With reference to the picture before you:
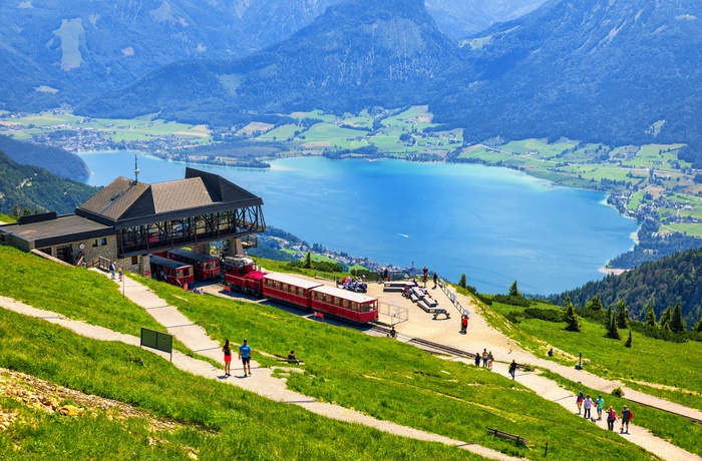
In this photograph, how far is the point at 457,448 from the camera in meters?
26.0

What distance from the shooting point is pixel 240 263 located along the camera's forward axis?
61.2m

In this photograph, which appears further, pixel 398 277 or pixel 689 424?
pixel 398 277

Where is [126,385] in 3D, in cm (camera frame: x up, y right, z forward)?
(-463, -670, 2267)

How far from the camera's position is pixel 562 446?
1171 inches

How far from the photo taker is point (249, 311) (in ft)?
159

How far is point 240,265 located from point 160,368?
33869 millimetres

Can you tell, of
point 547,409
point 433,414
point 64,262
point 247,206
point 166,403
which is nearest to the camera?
point 166,403

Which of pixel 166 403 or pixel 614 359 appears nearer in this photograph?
pixel 166 403

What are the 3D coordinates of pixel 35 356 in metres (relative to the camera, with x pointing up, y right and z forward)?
(-3.74, -9.36, 22.52)

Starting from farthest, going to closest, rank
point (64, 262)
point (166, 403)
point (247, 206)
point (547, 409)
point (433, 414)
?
1. point (247, 206)
2. point (64, 262)
3. point (547, 409)
4. point (433, 414)
5. point (166, 403)

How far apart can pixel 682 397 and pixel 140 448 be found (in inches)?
1442

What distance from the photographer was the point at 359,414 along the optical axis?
27734 millimetres

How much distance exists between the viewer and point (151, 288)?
4653 cm

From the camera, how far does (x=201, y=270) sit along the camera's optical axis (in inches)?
2490

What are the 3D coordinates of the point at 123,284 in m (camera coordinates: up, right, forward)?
(-3.18, -13.47, 45.00)

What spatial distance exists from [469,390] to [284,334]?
34.3 feet

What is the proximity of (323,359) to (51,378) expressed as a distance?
1859cm

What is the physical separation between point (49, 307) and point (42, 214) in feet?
93.2

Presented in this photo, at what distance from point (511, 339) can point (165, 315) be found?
86.7 ft

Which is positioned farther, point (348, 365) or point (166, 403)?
point (348, 365)

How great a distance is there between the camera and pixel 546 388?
4372 centimetres

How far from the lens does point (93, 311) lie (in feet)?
118
